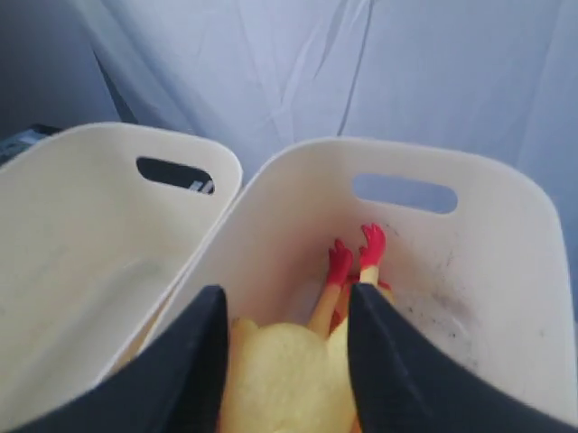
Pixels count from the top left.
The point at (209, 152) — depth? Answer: 0.329 m.
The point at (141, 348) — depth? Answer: 0.204 m.
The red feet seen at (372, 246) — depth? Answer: 0.337 m.
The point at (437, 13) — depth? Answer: 0.374 m.
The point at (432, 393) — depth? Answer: 0.068 m.
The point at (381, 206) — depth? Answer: 0.339 m.
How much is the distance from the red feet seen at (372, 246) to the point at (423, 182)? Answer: 0.062 m.
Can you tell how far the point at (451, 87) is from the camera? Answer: 0.410 m.
